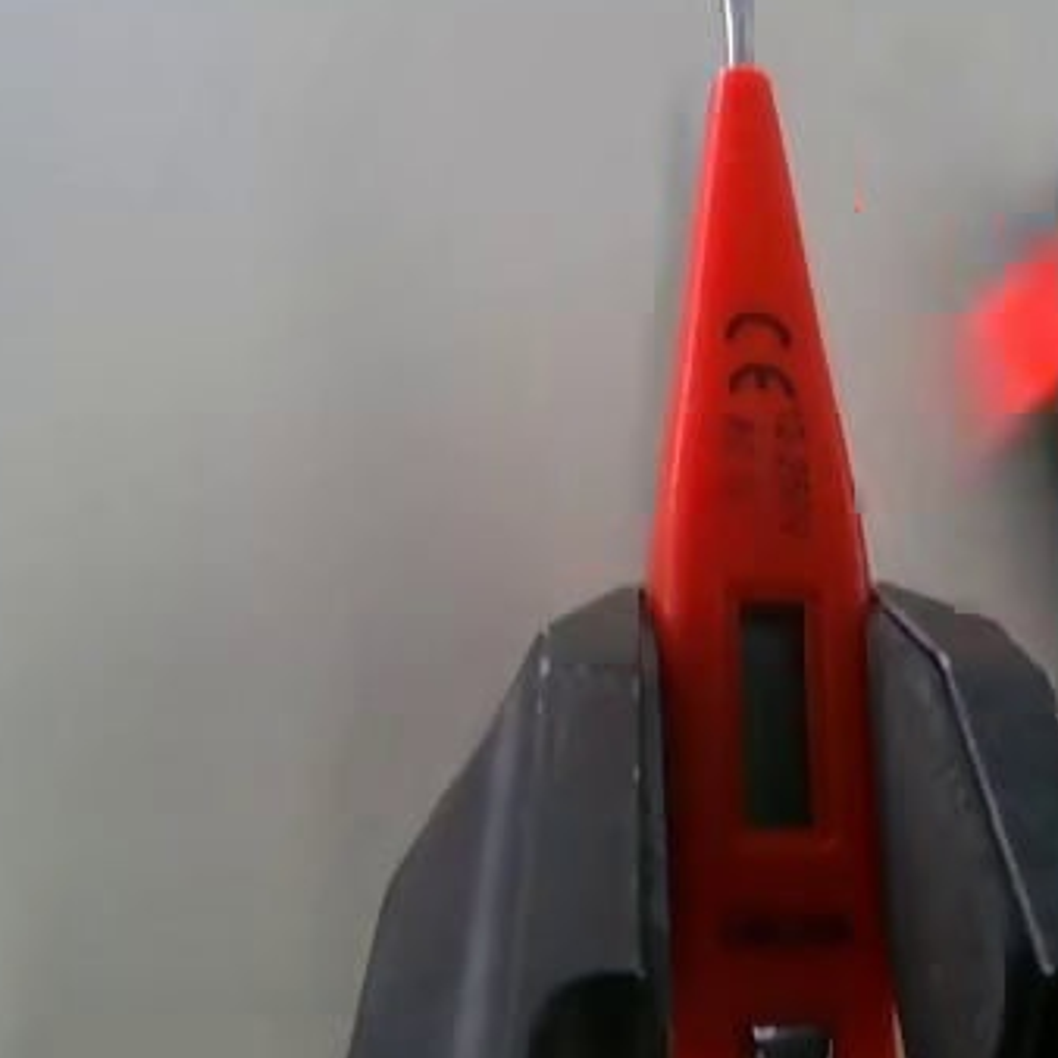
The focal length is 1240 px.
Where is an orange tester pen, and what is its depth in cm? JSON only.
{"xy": [755, 530], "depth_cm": 8.9}
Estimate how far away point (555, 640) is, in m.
0.09
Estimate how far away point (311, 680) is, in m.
0.09
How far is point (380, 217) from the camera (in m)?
0.12
